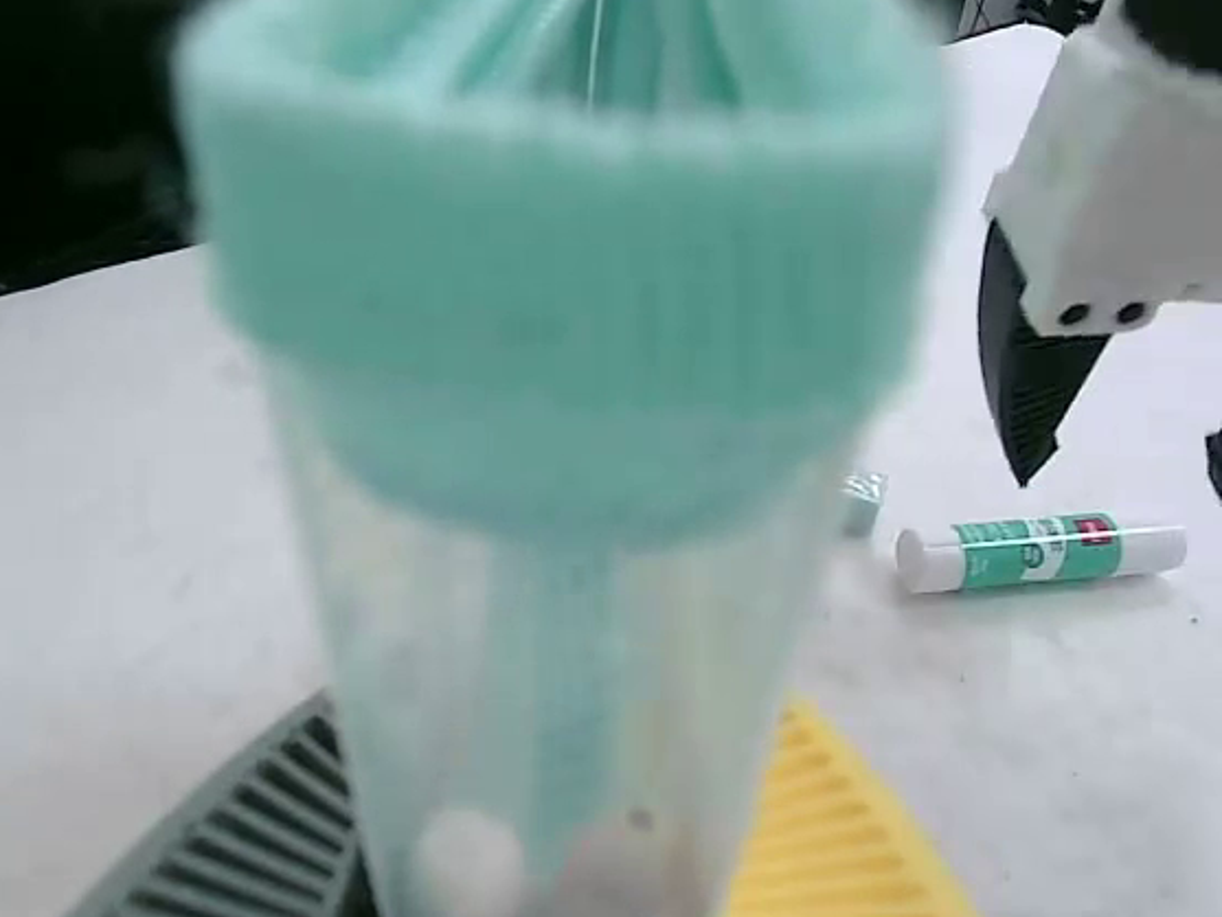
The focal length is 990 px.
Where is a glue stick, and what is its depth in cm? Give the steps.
Location: (1036, 551)
Edge pixels: (1038, 518), (1044, 582)
Span in pixels = sqrt((1044 - 1038)^2 + (582 - 518)^2) = 64 px
True span: about 1.8 cm
Distance from the camera = focal length * true span / span in pixels = 990 * 1.8 / 64 = 27.8 cm
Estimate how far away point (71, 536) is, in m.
0.34
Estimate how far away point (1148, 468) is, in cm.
32.1
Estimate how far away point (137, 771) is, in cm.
26.7
